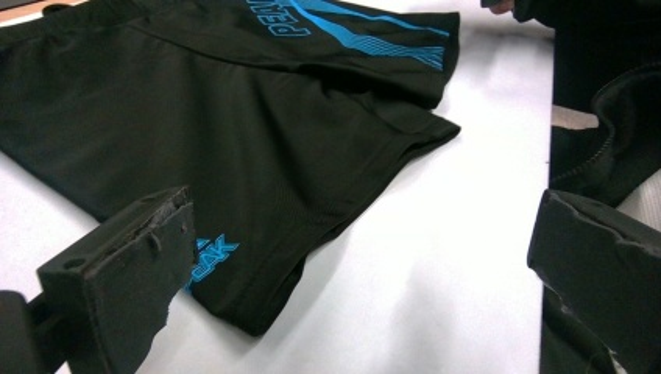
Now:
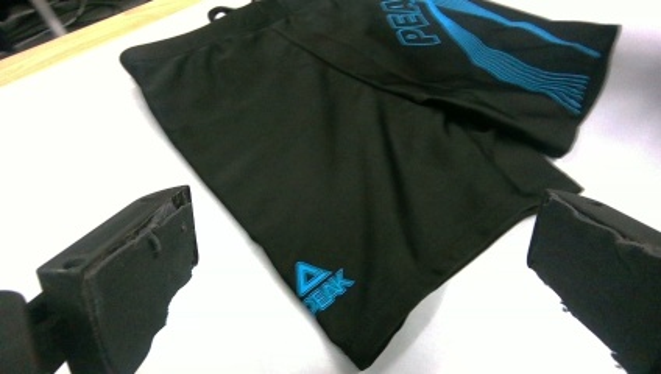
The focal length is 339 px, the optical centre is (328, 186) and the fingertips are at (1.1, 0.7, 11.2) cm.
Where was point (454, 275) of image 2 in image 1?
[356, 219]
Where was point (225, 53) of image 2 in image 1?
[66, 46]
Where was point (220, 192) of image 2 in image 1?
[55, 179]
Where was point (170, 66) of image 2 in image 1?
out of view
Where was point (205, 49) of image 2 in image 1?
[36, 40]
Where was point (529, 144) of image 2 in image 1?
[405, 100]
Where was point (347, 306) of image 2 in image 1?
[231, 270]
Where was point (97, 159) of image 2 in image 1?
out of view
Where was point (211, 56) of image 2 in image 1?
[46, 48]
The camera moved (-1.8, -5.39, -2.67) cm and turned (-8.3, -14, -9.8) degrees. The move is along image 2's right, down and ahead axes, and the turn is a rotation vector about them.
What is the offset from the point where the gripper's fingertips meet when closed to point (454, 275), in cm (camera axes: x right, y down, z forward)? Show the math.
Match in image 1: (356, 219)
Lens distortion: small
With the camera's turn undone = (356, 219) rotated by (8.3, 14, 9.8) degrees = (440, 182)
Shift in y = 182 − 275 = -93 px
Pixels from centre = 182 − 186 = -4 px
Depth = (focal length × move down − pixels from centre × move ahead) / shift = (339 × (-5.39) − (-4) × (-2.67)) / (-93) = (-1827.21 − 10.68) / (-93) = -1837.89 / (-93) = 19.8 cm
Right of the camera = (x − centre x) × depth / focal length = (454 − 328) × 19.8 / 339 = 7.4 cm
Down from the camera = (y − centre y) × depth / focal length = (275 − 186) × 19.8 / 339 = 5.2 cm
From the fingertips = (right, down, depth) − fingertips = (7.4, 5.2, 19.8) − (1.1, 0.7, 11.2) = (6.3, 4.5, 8.6) cm
If I closed now, would that point be between the fingertips? no
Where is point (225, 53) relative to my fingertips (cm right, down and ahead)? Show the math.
Match in image 1: (66, 46)
Lens distortion: small
With the camera's turn undone = (66, 46) rotated by (8.3, 14, 9.8) degrees = (193, -26)
Shift in y = -26 − 53 = -79 px
Pixels from centre = -26 − 186 = -212 px
Depth = (focal length × move down − pixels from centre × move ahead) / shift = (339 × (-5.39) − (-212) × (-2.67)) / (-79) = (-1827.21 − 566.04) / (-79) = -2393.25 / (-79) = 30.3 cm
Right of the camera ≈ -9.4 cm
Down from the camera ≈ -12.0 cm
From the fingertips = (right, down, depth) − fingertips = (-9.4, -12.0, 30.3) − (1.1, 0.7, 11.2) = (-10.5, -12.7, 19.1) cm
If I closed now, would that point be between the fingertips? no
